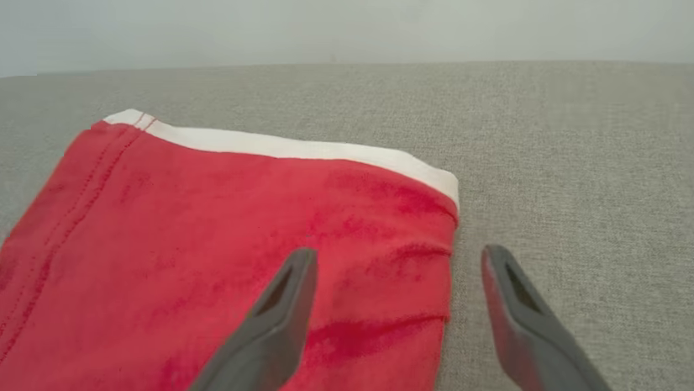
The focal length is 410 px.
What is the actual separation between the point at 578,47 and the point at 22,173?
1.610 feet

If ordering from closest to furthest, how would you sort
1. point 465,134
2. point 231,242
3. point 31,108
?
point 231,242, point 465,134, point 31,108

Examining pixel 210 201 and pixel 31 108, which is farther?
pixel 31 108

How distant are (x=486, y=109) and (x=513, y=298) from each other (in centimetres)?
19.5

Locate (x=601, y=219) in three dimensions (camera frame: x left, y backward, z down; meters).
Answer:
(-0.116, -0.173, 0.010)

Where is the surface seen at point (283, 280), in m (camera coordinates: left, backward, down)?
(0.015, -0.099, 0.020)

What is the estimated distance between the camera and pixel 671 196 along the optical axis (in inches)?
6.81

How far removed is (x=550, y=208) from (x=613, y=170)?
0.145ft

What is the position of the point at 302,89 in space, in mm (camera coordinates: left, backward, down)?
(31, -329, -78)

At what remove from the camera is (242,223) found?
0.161 meters

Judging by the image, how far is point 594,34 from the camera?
1.313 ft

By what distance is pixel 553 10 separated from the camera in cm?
40.3

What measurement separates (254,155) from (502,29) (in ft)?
1.162

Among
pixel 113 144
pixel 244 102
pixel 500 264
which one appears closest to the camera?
pixel 500 264

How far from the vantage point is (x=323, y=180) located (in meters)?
0.163

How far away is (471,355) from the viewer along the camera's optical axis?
144mm

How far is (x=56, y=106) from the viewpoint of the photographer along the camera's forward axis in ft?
1.303

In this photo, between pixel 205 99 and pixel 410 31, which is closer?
pixel 205 99

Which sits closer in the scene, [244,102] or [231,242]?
[231,242]

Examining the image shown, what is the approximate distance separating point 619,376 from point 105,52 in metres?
0.697

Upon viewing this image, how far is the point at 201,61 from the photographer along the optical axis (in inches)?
22.96

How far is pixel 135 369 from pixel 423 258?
0.326 ft

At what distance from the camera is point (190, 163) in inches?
7.29
